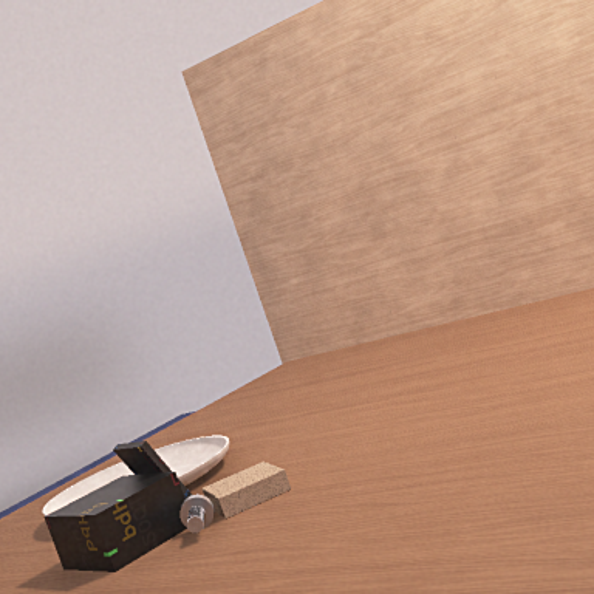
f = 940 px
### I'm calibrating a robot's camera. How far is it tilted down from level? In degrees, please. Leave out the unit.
4

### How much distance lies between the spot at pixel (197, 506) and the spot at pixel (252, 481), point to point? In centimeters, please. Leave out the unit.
5.7

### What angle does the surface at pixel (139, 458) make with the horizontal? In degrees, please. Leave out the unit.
67

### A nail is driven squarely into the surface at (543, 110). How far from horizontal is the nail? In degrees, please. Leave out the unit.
0

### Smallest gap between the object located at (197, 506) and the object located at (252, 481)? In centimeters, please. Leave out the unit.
0.5

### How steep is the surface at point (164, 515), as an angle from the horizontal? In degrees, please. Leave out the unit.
90

